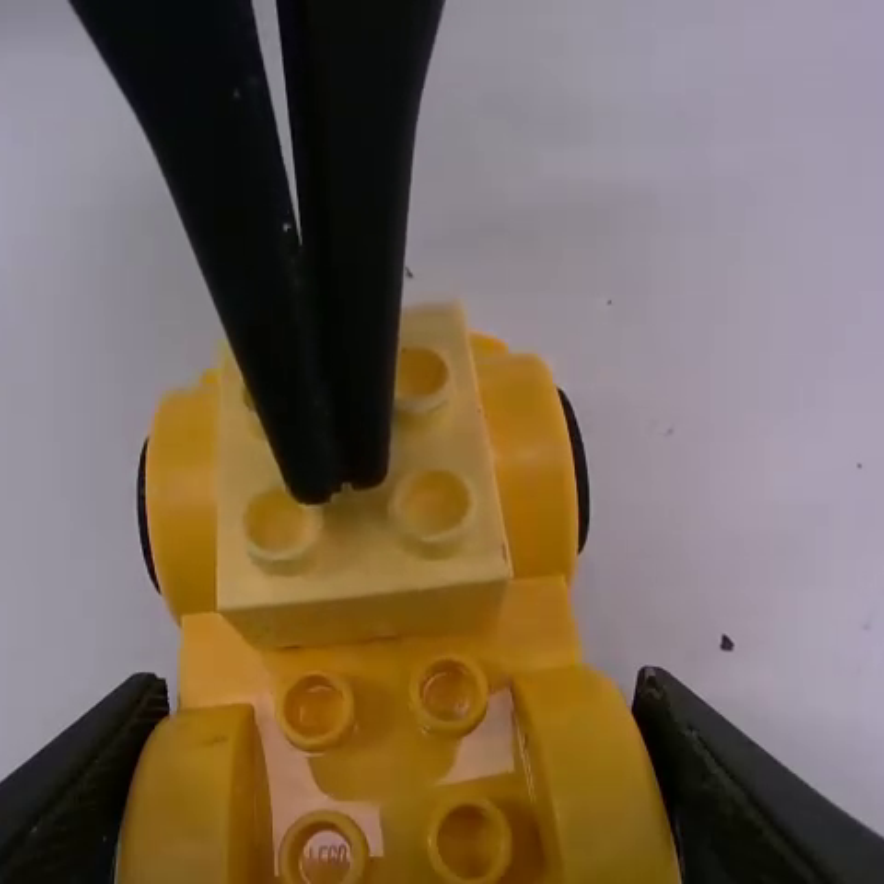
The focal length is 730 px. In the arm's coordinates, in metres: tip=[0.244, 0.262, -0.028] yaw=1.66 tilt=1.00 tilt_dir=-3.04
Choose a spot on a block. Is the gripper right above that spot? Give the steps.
Block: pixel (404, 557)
Where the gripper would land: (397, 715)
Gap right in the image ~ 0.002 m
Gap up in the image ~ 0.009 m
Image right, in the arm's axes = (cos(yaw), sin(yaw)) = (cos(1.66), sin(1.66)) = (-0.089, 0.996)
Image up, in the arm's axes = (-sin(yaw), cos(yaw)) = (-0.996, -0.089)
Move = gap right * image right + gap up * image up = 0.002 * (-0.089, 0.996) + 0.009 * (-0.996, -0.089) = (-0.009, 0.001) m
Target = tip + move = (0.244, 0.262) + (-0.009, 0.001) = (0.235, 0.263) m
Distance to move = sqrt((-0.009)**2 + 0.001**2) = 0.009 m
Lined up (within 0.02 m)? 0.009 < 0.02, so yes
